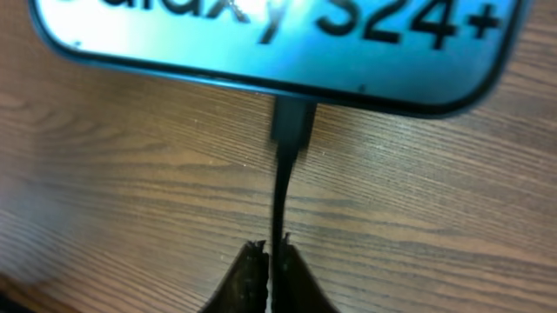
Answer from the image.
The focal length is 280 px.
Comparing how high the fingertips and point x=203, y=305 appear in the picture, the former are higher.
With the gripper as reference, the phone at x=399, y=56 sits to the right.
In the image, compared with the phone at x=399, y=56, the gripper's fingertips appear lower.
